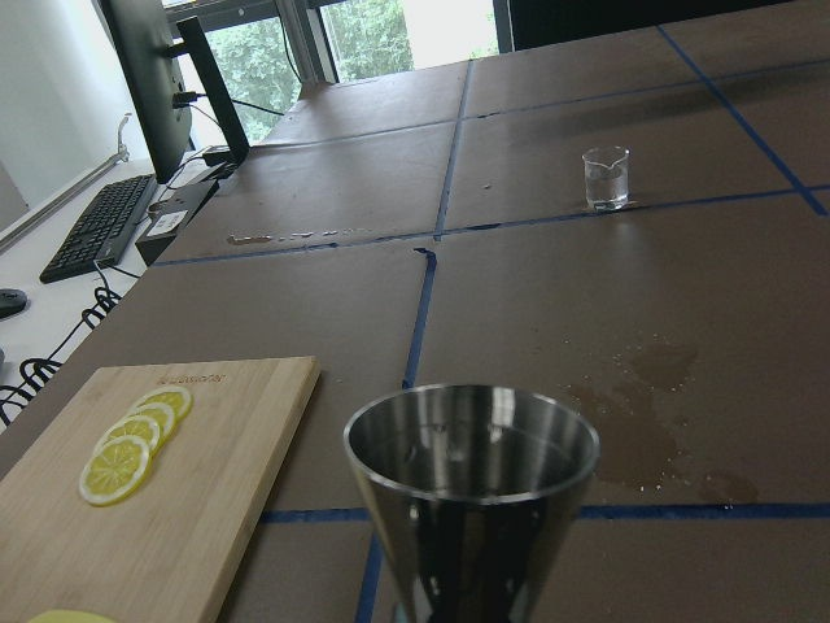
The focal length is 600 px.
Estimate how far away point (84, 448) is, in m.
0.511
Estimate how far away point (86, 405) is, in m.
0.558
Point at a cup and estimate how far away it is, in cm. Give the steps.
Position in the image: (606, 191)
Endpoints: (585, 179), (627, 179)
Apparent size = 627 - 585 = 42 px
True size ≈ 4.5 cm
Distance from the camera = focal length * true size / apparent size = 600 * 4.5 / 42 = 64.3 cm
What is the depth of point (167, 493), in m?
0.448
